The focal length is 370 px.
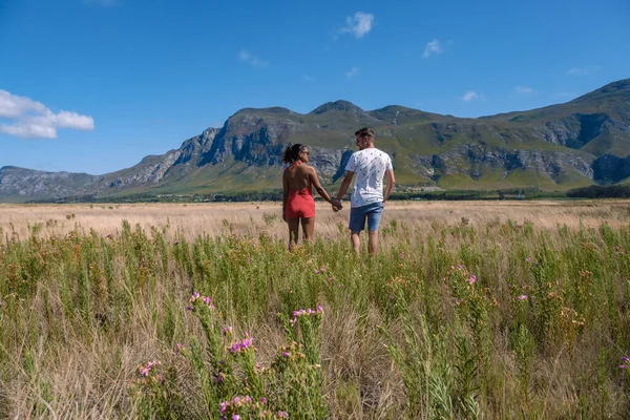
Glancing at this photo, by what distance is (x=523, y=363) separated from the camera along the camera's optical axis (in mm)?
1803

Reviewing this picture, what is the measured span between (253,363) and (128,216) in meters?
20.9

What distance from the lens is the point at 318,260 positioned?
469 cm

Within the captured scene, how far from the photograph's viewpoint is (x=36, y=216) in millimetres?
21125

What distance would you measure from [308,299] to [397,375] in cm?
98

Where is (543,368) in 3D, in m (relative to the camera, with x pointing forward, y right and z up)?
(2.16, 1.34, -0.93)

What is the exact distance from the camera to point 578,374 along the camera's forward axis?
79.8 inches

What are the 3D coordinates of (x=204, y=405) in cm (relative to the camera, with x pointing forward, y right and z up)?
(165, -50, -88)

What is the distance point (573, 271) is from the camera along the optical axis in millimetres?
4082

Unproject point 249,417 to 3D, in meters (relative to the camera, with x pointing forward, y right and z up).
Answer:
(1.23, -0.22, -0.69)

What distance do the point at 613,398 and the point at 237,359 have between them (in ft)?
5.80

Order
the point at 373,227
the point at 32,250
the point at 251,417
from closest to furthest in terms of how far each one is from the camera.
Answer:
the point at 251,417, the point at 32,250, the point at 373,227

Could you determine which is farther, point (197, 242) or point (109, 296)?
point (197, 242)

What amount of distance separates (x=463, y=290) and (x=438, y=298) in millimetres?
789

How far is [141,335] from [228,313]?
60 cm

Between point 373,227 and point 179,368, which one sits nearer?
point 179,368

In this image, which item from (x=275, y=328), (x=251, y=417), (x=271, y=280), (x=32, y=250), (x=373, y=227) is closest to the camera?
(x=251, y=417)

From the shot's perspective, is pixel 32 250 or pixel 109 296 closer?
pixel 109 296

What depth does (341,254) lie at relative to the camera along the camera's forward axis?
4574mm

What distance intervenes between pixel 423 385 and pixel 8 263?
15.4ft

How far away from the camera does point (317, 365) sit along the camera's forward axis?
1318 millimetres

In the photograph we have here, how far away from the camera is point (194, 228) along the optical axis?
38.4 ft

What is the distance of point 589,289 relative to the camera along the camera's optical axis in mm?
3348
